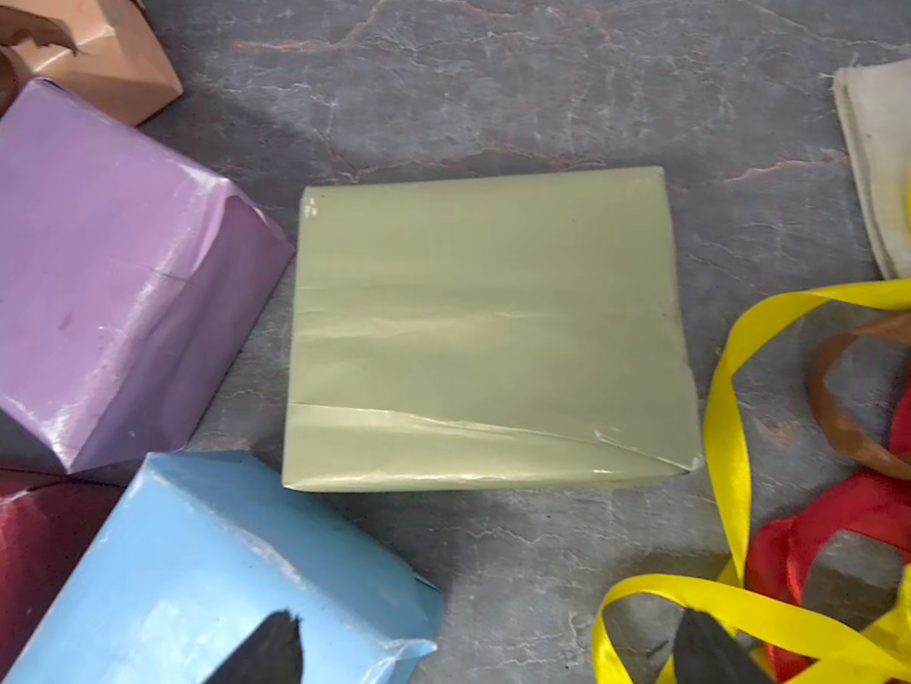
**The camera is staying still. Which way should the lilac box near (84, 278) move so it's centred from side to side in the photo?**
Right

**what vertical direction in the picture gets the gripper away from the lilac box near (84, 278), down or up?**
Down

